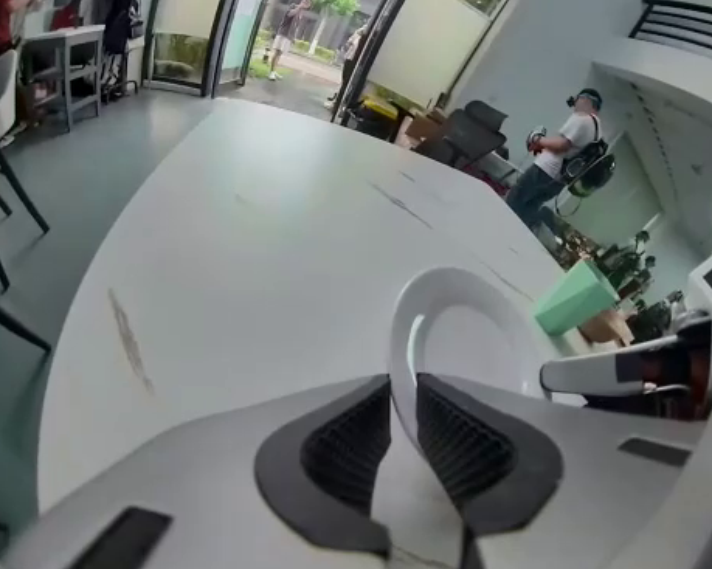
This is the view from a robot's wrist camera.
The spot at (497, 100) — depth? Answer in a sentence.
The estimated depth of the spot at (497, 100) from the camera is 5.5ft.
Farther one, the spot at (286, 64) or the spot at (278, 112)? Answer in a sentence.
Of the pair the spot at (286, 64) and the spot at (278, 112), the one farther out is the spot at (286, 64).
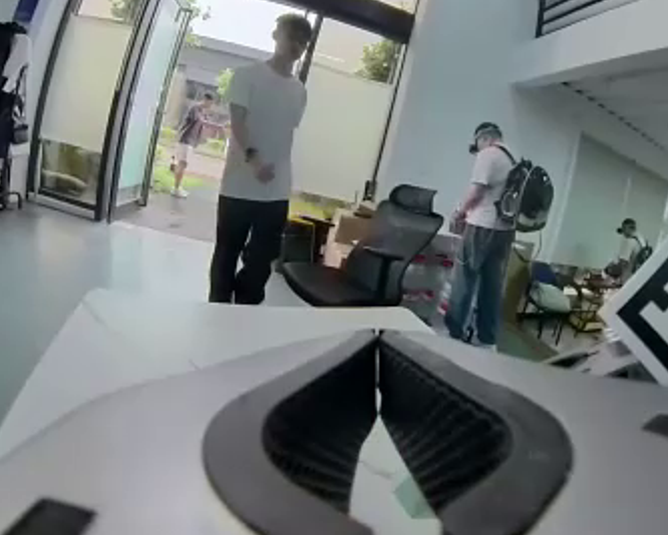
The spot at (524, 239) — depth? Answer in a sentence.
The estimated depth of the spot at (524, 239) from the camera is 10.0ft.
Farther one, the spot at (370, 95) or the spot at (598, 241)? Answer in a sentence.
Of the pair the spot at (370, 95) and the spot at (598, 241), the one farther out is the spot at (598, 241).
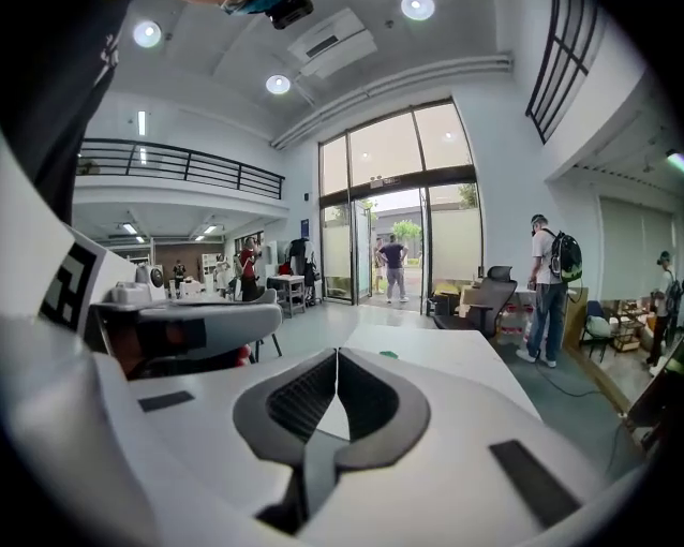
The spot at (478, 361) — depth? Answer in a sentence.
The estimated depth of the spot at (478, 361) from the camera is 1.6ft.
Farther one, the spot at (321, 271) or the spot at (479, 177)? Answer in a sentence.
Of the pair the spot at (321, 271) and the spot at (479, 177), the one farther out is the spot at (321, 271).
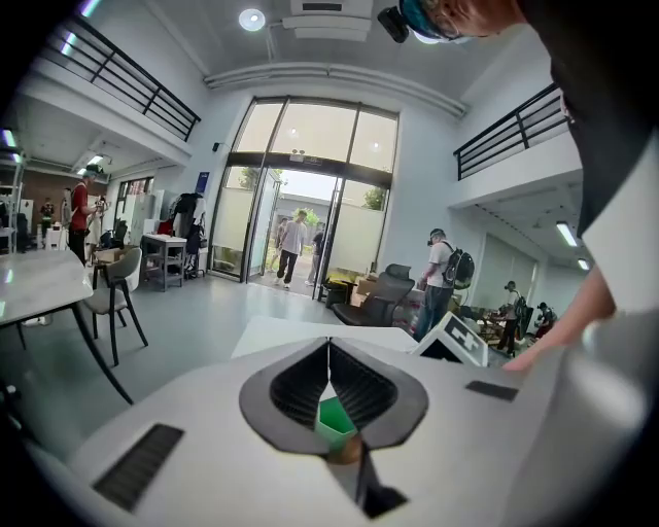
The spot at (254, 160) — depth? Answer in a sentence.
The estimated depth of the spot at (254, 160) from the camera is 8.9ft.
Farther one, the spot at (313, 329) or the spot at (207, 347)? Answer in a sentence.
Of the pair the spot at (313, 329) and the spot at (207, 347), the one farther out is the spot at (207, 347).
